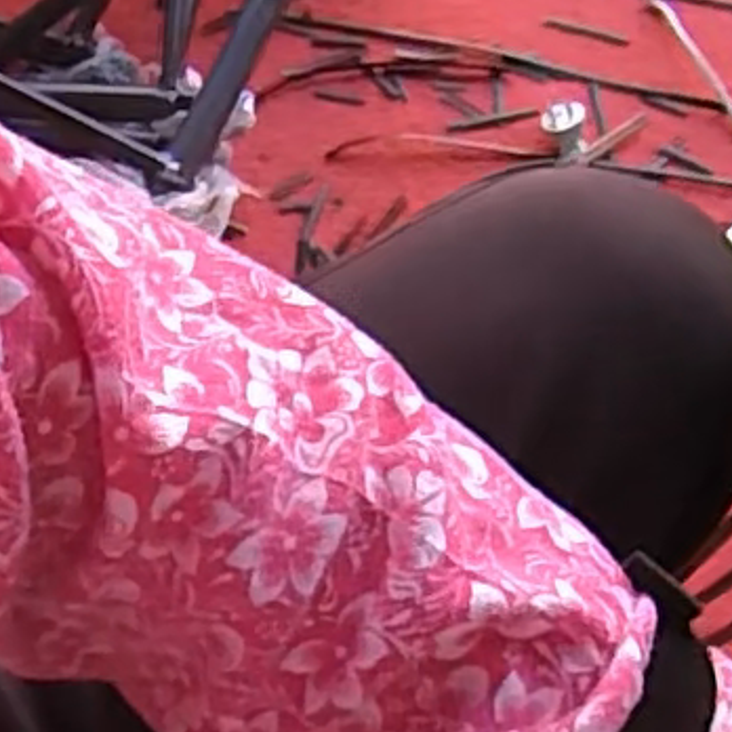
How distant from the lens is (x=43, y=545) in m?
0.285

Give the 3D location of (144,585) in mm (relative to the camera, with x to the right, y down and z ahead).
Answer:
(-51, 51, 282)

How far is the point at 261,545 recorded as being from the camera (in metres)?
0.267

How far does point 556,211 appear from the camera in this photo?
428mm

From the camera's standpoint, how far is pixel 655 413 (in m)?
0.432

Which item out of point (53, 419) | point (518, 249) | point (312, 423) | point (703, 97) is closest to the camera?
point (53, 419)

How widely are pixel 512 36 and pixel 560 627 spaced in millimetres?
814

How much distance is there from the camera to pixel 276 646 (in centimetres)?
27.4

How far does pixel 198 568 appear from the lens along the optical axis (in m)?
0.267

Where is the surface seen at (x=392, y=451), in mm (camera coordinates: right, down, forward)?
(6, 20, 288)

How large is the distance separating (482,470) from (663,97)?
2.531 feet

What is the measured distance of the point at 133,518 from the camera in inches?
10.18

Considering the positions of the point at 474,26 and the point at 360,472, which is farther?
the point at 474,26

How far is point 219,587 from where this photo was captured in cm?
26.7

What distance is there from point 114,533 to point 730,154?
84.3 cm

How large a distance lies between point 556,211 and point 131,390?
0.221 metres

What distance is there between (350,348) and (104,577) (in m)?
0.079

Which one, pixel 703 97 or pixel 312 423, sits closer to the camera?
pixel 312 423

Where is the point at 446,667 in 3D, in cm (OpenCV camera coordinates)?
(1.9, 7.1, 28.8)

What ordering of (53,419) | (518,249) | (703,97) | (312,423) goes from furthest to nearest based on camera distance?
1. (703,97)
2. (518,249)
3. (312,423)
4. (53,419)

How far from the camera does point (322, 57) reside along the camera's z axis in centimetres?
100.7
